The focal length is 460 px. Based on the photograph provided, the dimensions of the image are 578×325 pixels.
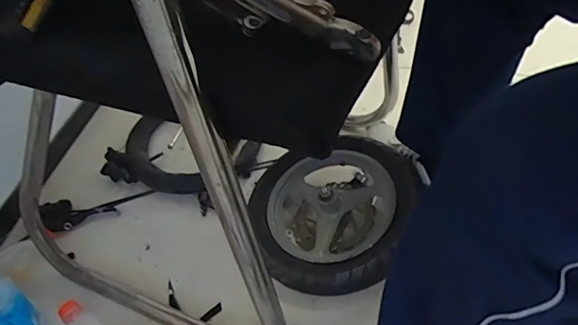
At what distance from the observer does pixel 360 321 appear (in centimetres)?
69.8

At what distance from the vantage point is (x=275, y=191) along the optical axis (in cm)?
81.3

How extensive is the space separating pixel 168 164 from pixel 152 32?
693mm

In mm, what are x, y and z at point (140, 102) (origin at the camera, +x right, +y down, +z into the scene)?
(-129, -52, 401)

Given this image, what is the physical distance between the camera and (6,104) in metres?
0.723

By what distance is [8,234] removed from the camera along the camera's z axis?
0.827 metres

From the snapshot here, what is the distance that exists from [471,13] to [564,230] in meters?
0.406

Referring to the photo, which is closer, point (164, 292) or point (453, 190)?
point (453, 190)

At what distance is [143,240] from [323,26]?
0.591 m

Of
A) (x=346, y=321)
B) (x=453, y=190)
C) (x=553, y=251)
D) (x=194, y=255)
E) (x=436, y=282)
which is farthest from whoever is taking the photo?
(x=194, y=255)

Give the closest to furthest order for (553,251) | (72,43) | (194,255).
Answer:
(553,251) < (72,43) < (194,255)

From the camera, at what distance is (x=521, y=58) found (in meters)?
0.599

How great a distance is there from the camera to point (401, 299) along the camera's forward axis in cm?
35.5

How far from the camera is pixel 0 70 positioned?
46.2 centimetres

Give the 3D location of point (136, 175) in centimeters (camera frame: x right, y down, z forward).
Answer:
(-30.1, 2.6, 91.1)

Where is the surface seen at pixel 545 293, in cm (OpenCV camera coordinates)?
(12.5, 6.4, 22.4)

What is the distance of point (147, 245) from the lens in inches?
31.82

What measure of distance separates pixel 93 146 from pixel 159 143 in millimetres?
126

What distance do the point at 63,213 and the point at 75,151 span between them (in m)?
0.130

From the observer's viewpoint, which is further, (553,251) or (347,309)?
(347,309)

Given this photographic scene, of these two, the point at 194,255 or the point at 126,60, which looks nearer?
the point at 126,60

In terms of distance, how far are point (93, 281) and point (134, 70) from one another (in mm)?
473

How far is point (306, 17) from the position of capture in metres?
0.358
